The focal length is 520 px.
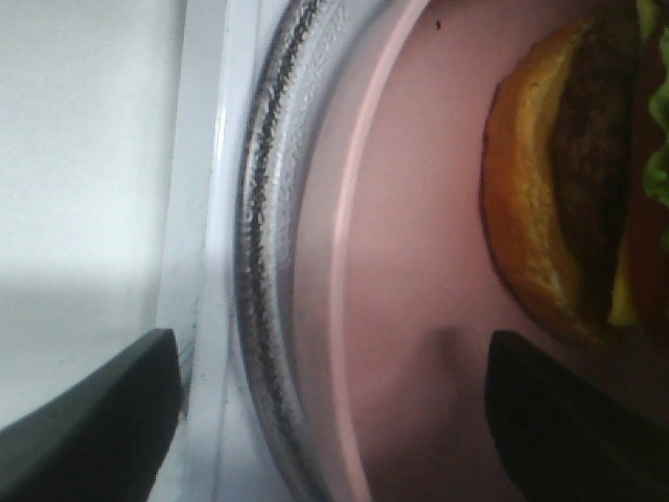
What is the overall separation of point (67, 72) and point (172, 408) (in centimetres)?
9.4

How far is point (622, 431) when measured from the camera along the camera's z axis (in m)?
0.078

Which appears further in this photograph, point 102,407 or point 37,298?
point 37,298

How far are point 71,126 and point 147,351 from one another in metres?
0.076

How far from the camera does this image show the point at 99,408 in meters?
0.082

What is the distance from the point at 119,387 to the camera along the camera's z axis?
8.8 cm

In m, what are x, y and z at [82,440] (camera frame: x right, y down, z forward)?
(-0.036, 0.030, 0.075)

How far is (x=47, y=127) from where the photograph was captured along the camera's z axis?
0.140 m

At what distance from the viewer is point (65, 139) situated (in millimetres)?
142

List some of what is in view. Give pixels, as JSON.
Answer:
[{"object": "glass turntable", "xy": [261, 263]}, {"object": "pink plate", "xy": [407, 292]}, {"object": "burger", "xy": [570, 178]}]

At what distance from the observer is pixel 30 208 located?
0.137 meters

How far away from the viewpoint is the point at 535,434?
0.322ft

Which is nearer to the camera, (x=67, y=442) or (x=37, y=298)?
(x=67, y=442)

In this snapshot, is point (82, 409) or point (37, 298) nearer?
point (82, 409)

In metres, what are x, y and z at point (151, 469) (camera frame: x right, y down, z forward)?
(-0.035, 0.046, 0.102)

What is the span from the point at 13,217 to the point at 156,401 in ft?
0.222

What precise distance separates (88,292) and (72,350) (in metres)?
0.016

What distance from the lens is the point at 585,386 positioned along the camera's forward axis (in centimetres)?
9.3
